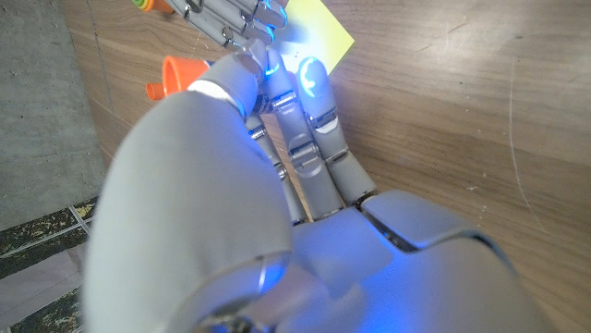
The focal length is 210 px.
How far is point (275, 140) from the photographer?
25.9 cm

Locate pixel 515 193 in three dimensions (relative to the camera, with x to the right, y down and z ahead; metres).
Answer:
(0.157, 0.014, 0.144)

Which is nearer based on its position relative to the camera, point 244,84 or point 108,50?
point 244,84

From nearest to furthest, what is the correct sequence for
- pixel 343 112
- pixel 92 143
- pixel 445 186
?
1. pixel 445 186
2. pixel 343 112
3. pixel 92 143

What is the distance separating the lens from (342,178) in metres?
0.11

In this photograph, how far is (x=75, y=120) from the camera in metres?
0.71

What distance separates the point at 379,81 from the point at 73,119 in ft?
3.19

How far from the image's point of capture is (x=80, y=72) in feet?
2.19

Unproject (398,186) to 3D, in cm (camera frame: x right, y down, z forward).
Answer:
(9.8, 1.3, 18.8)

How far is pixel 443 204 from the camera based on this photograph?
0.17 metres

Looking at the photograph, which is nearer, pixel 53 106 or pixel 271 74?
pixel 271 74

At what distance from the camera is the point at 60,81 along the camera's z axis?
65.0cm

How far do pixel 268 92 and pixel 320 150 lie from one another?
0.04 meters

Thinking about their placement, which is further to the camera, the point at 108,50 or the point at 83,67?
the point at 83,67

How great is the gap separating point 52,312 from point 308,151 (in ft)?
2.37

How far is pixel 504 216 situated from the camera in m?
0.15

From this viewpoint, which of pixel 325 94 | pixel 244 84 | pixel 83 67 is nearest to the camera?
pixel 244 84

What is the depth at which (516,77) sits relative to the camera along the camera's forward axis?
0.13 meters

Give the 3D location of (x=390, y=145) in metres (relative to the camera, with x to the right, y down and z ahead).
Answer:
(0.088, -0.021, 0.183)

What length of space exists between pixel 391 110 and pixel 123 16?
1.736 ft

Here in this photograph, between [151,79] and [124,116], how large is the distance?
0.721 ft

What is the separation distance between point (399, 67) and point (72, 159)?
40.67 inches

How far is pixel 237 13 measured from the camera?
0.16m
